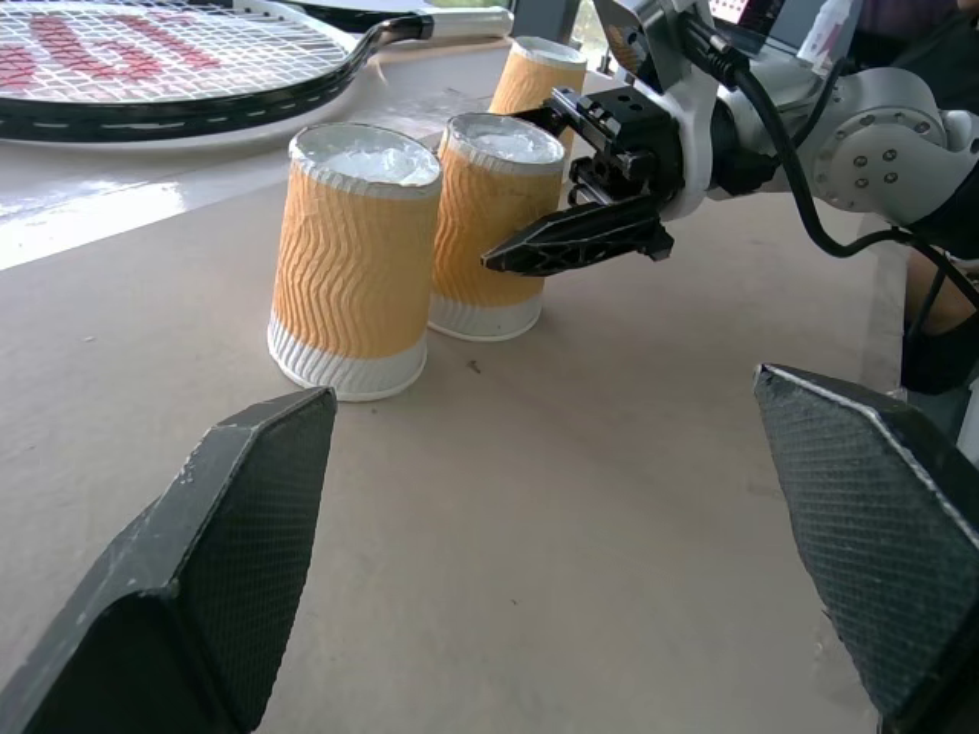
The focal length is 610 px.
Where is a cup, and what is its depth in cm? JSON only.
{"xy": [364, 184], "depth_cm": 19.5}
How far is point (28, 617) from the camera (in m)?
0.14
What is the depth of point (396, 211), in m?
0.20
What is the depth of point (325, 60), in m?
0.47
